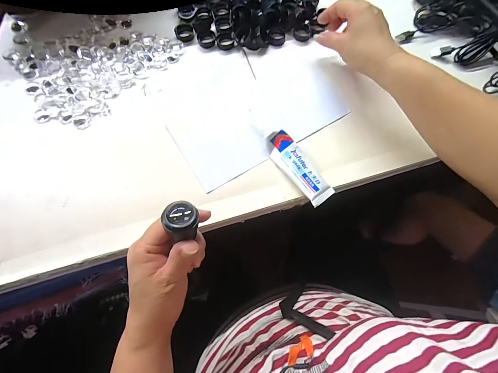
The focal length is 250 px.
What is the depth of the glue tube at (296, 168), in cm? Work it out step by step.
Endpoints: (269, 134), (325, 201)
Real size ≈ 11.0 cm
Apparent size = √((325 − 269)² + (201 − 134)²) = 87 px
Distance from the camera = focal length × real size ÷ apparent size = 250 × 11.0 ÷ 87 = 31.6 cm
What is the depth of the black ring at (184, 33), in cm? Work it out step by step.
Endpoints: (174, 32), (194, 32)
Real size ≈ 3.0 cm
Apparent size = 194 − 174 = 20 px
Distance from the camera = focal length × real size ÷ apparent size = 250 × 3.0 ÷ 20 = 37.5 cm
